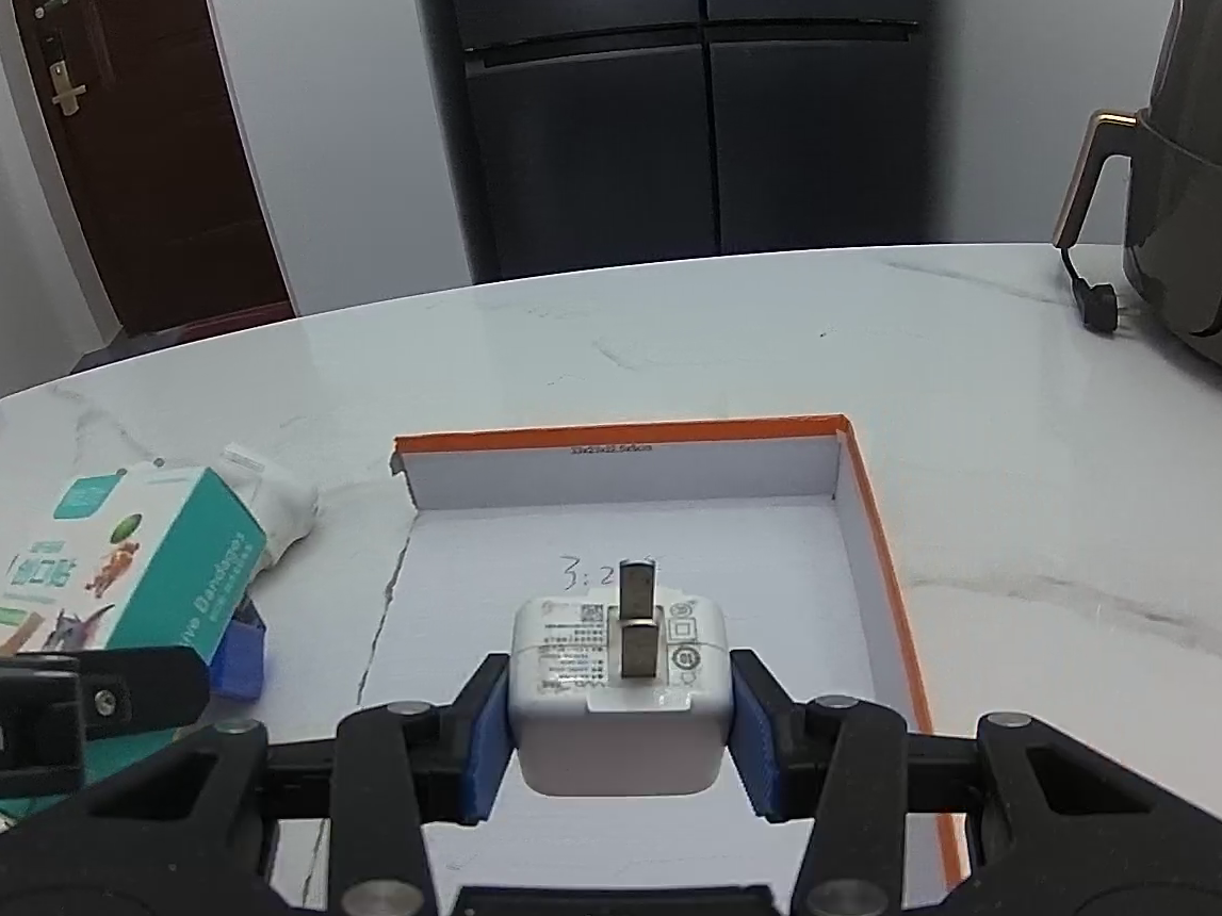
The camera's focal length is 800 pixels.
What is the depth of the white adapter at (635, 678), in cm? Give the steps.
Actual size ≈ 3.5 cm
Edges: (510, 678), (730, 678)
Apparent size = 730 - 510 = 220 px
Distance = focal length * actual size / apparent size = 800 * 3.5 / 220 = 12.7 cm
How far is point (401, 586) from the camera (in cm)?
39.0
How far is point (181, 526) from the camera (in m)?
0.17
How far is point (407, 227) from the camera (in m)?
1.33
